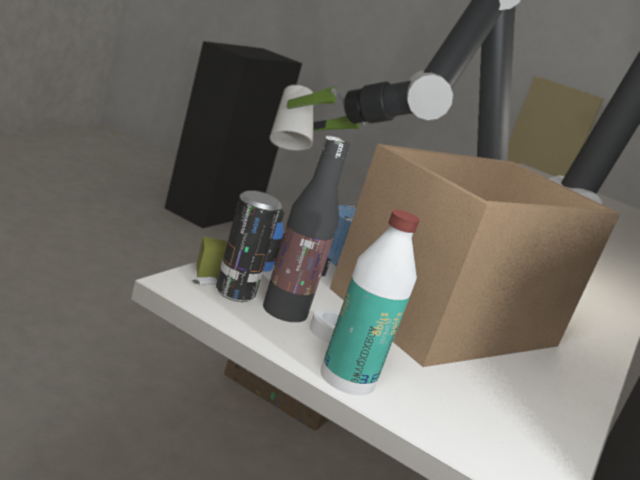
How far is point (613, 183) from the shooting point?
3.479 meters

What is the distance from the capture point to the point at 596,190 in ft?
3.644

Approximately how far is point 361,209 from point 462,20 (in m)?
0.444

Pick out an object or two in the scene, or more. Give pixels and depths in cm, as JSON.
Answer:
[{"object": "cup", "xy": [293, 122], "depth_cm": 128.5}, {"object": "bottle", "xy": [372, 309], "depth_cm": 73.7}]

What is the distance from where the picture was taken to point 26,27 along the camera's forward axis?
3.608 m

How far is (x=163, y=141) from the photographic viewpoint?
170.94 inches

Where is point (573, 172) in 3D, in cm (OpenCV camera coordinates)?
(39.7, -10.6, 111.2)

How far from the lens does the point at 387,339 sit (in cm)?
75.7

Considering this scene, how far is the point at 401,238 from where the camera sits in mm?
730

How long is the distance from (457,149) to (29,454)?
265.1 cm

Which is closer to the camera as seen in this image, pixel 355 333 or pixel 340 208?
pixel 355 333

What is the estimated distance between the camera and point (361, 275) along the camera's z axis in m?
0.738

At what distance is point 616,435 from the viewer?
223.0 centimetres

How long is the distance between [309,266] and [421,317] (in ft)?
0.506

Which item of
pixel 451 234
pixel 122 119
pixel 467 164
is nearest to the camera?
pixel 451 234

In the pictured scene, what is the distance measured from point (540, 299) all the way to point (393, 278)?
33.9 cm

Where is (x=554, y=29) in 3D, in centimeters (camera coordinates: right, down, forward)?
(112.9, -101.3, 341.9)
